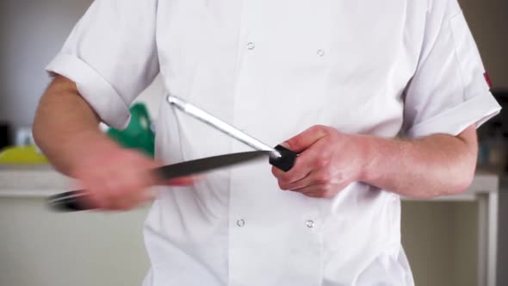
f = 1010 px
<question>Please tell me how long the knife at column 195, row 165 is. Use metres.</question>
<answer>0.380</answer>
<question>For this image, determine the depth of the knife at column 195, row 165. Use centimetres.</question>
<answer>151.8</answer>
